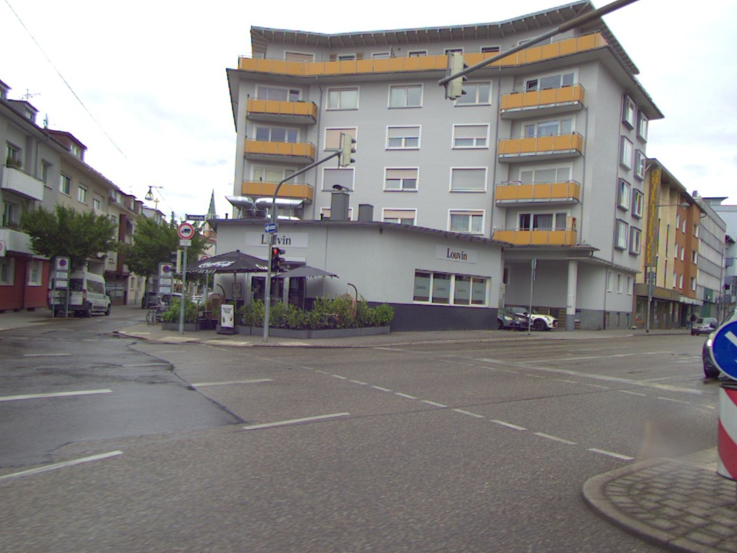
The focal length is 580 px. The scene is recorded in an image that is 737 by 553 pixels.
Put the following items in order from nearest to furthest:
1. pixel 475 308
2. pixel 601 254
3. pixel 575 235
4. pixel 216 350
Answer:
pixel 216 350
pixel 475 308
pixel 575 235
pixel 601 254

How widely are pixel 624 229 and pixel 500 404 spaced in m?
38.9

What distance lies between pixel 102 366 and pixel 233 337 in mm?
9044

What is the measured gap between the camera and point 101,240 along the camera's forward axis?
3104 cm

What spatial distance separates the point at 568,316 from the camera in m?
36.6

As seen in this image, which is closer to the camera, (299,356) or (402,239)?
(299,356)

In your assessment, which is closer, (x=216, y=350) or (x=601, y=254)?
(x=216, y=350)

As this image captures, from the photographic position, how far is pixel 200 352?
14394mm

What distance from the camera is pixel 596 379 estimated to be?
38.5ft

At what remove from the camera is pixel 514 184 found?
122 ft

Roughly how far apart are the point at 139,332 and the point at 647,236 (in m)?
40.7

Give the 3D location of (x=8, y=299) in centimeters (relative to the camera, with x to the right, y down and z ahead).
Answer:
(-2002, 125, 3066)

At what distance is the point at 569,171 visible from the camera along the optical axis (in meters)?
36.8

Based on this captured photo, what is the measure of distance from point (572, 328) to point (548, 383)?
2633cm

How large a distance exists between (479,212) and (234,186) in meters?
17.1

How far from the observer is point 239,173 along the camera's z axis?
41122 millimetres

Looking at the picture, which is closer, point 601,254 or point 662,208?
point 601,254

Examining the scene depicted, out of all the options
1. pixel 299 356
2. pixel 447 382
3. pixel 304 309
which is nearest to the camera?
pixel 447 382

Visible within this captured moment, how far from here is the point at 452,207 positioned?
39.7 metres

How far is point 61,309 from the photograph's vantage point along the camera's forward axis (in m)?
31.2

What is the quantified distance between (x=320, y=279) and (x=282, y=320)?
132 inches

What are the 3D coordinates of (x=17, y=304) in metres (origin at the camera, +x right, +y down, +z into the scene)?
(-20.22, 1.56, 31.89)

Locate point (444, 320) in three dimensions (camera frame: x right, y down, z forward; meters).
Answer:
(3.37, 1.92, 26.43)
